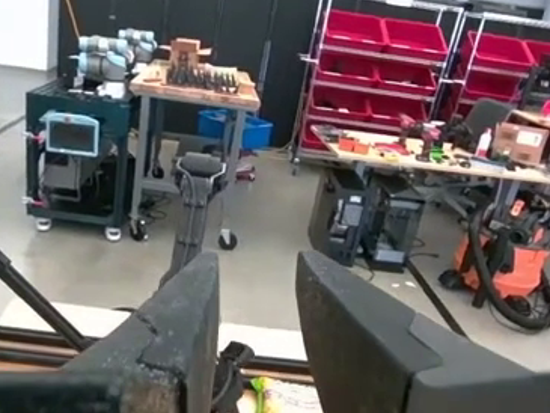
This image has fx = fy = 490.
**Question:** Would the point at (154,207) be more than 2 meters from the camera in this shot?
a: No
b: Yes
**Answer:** b

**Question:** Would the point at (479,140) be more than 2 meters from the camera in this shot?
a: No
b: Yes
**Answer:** b

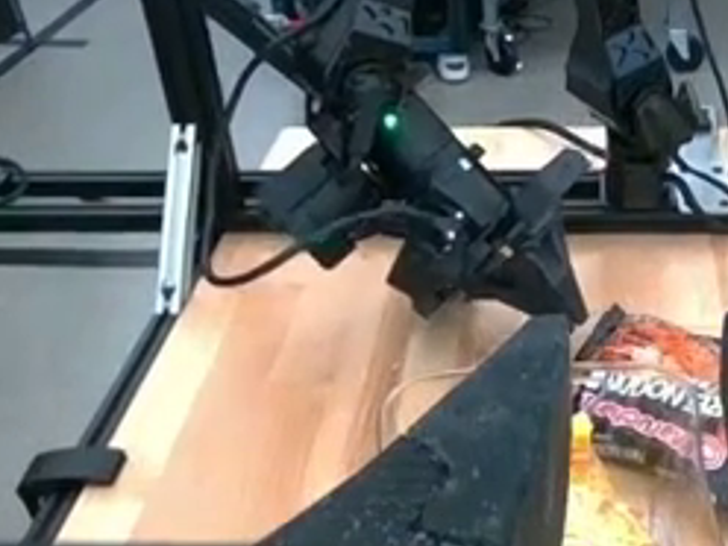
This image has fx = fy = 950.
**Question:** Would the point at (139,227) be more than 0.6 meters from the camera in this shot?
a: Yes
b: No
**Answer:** a

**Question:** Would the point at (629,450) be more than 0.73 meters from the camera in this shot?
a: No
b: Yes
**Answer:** a

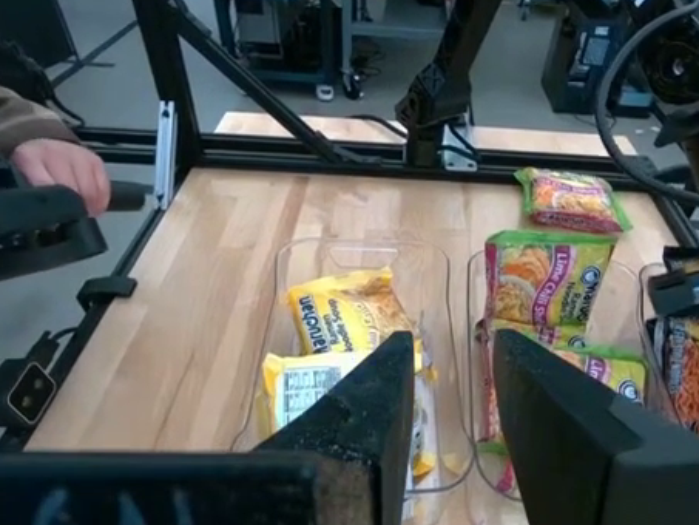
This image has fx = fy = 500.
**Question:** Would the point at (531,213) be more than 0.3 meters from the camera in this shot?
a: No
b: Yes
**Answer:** b

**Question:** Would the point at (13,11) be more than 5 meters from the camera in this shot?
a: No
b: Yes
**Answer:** a

